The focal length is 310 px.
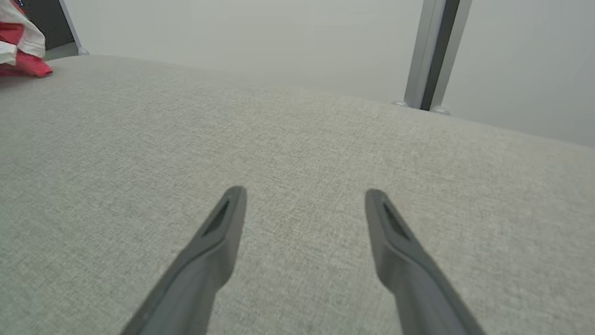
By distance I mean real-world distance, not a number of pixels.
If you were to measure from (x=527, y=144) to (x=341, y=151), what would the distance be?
167 millimetres

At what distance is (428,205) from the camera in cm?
17.8

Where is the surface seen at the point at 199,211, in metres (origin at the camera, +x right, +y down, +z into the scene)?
(-0.057, 0.025, 0.177)

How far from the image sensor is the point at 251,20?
2.155ft

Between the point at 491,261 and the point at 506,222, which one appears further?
the point at 506,222

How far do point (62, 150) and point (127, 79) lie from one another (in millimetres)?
179

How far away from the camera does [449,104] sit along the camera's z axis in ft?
1.862

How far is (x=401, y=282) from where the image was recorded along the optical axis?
74 millimetres

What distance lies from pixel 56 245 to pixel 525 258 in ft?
0.808

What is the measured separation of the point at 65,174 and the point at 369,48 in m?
0.523

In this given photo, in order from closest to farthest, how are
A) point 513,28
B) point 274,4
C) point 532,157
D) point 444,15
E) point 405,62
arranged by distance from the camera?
point 532,157 < point 513,28 < point 444,15 < point 405,62 < point 274,4

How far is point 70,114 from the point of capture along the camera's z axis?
0.288 meters

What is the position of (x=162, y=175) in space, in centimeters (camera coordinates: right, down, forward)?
(-9.1, 0.5, 20.6)

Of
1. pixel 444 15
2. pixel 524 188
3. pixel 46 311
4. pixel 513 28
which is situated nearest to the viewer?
pixel 46 311

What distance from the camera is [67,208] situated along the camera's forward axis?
0.597 feet

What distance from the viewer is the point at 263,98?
0.323 metres

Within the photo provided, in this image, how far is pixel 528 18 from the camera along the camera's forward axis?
0.445 m

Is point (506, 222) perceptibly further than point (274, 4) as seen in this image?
No

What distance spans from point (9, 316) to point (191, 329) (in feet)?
0.430

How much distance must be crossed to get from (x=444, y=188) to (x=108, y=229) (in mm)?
202

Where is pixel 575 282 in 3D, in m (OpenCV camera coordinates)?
(0.135, 0.056, 0.134)

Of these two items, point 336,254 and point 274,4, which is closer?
point 336,254

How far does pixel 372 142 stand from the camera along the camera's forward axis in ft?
0.788
